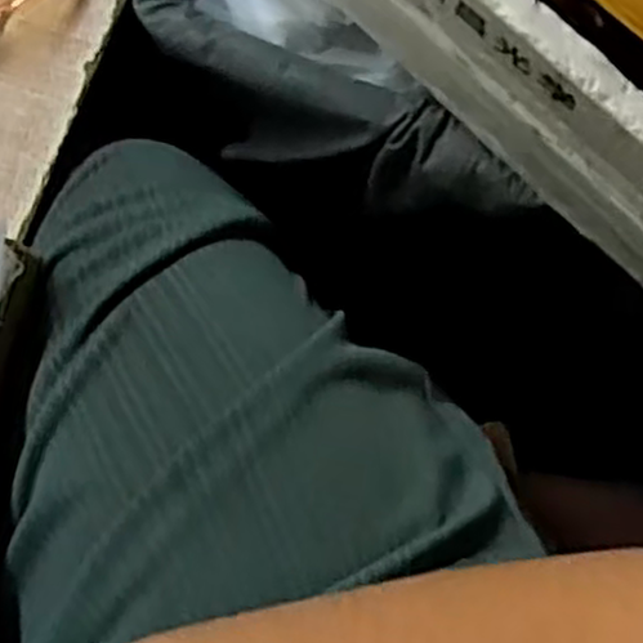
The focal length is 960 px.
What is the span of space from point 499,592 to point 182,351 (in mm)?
228

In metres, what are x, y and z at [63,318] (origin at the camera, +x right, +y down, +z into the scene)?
(-0.126, -0.002, 0.469)

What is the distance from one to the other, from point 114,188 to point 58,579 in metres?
0.19

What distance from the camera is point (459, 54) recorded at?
1.419 feet

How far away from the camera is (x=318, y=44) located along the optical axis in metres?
0.54

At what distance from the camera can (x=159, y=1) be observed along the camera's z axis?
1.691ft

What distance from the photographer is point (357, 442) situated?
1.493ft

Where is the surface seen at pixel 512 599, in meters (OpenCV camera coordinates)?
(0.047, 0.068, 0.258)

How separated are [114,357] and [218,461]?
0.236ft

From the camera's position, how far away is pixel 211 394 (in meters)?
0.44

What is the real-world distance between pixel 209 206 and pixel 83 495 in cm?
17.0

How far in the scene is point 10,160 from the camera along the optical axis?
1.645ft

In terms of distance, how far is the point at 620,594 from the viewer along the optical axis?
10.05 inches

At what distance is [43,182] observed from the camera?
1.646ft

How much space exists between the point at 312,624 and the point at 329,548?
0.17m

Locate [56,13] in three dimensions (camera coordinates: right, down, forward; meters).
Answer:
(-0.150, -0.173, 0.515)

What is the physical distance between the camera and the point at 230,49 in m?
0.50
